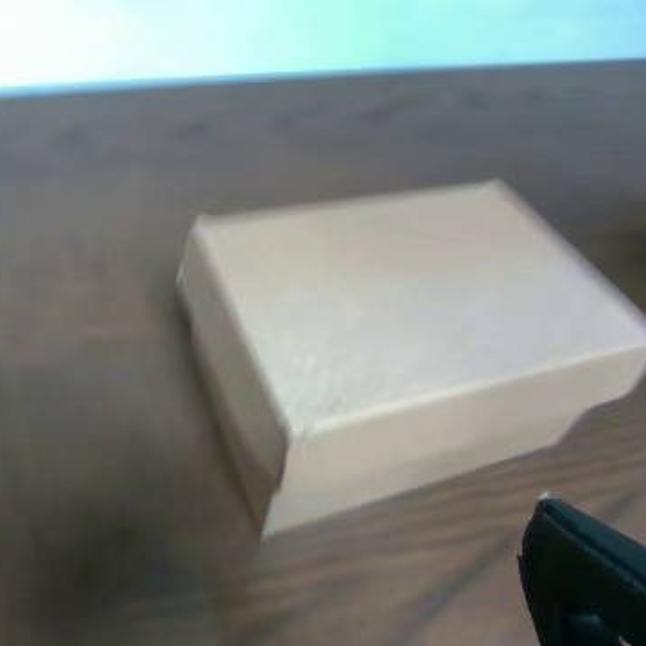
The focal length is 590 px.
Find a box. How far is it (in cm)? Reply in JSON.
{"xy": [415, 334], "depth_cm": 26.0}
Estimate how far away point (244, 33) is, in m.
0.616
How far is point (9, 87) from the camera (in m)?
0.580
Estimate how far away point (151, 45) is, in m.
0.597
